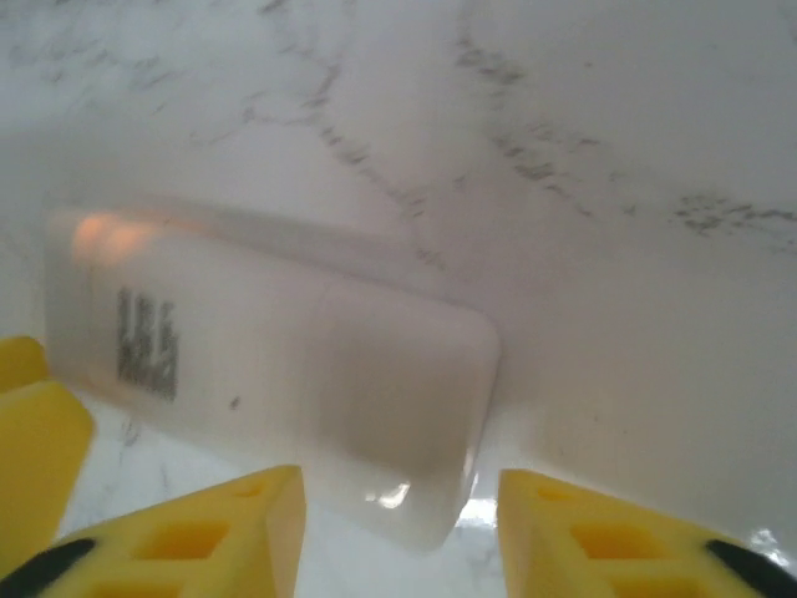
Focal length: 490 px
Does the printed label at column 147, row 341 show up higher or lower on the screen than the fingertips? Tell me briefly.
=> The printed label at column 147, row 341 is higher in the photo.
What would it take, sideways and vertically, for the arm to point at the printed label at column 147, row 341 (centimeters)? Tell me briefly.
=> About 6.4 cm to the left and 1.2 cm up.
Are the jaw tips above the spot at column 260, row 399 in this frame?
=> No.
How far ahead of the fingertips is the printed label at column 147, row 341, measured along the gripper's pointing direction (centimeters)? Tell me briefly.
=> Roughly 3.6 cm ahead of the tips.
